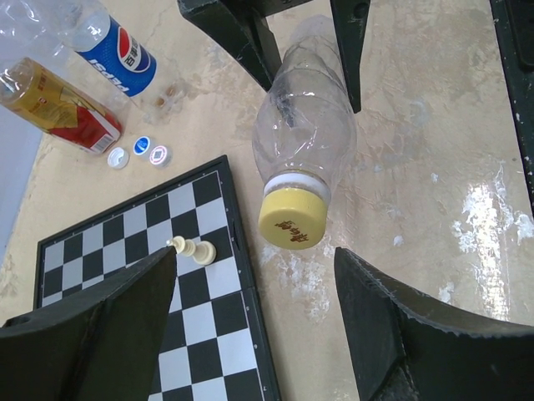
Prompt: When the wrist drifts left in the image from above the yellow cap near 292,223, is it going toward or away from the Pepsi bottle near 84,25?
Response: toward

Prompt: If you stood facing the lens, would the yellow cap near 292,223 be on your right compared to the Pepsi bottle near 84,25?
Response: no

